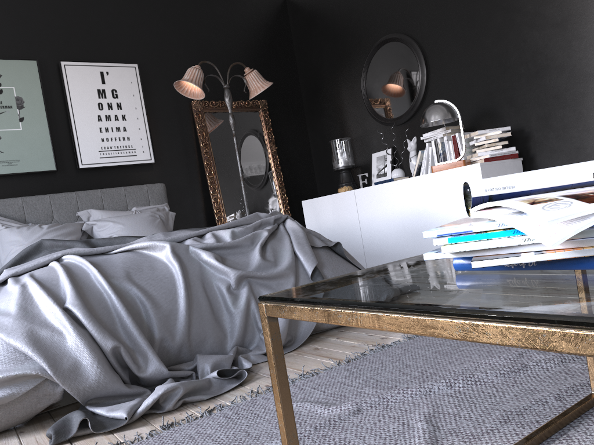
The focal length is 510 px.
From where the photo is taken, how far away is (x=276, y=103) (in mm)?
6431

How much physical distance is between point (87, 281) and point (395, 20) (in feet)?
13.6

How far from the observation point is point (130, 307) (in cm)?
249

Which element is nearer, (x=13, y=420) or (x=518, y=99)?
(x=13, y=420)

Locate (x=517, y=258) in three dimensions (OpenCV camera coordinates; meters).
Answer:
(0.27, 0.03, 0.64)

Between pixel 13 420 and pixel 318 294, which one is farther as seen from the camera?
pixel 13 420

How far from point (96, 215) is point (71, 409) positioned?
9.22 feet

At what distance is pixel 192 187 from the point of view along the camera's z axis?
5.72 m

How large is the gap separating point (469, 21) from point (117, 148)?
3.57 meters

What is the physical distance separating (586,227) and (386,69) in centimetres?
514

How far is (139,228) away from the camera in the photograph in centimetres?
460

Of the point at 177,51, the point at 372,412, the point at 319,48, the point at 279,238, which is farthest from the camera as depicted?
the point at 319,48

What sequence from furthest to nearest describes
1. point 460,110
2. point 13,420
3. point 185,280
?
point 460,110 → point 185,280 → point 13,420

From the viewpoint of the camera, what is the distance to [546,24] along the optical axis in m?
3.99

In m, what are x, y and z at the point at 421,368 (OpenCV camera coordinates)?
(0.51, 0.55, 2.09)

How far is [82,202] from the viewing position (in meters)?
4.91

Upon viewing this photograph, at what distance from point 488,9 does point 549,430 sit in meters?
3.97

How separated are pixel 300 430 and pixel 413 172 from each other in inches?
140

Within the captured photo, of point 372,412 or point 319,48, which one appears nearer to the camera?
point 372,412

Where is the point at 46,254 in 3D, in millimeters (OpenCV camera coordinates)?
(-1439, 123, 2957)

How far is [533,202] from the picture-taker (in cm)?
63

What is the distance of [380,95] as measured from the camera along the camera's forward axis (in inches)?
216

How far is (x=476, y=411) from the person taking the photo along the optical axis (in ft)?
5.28
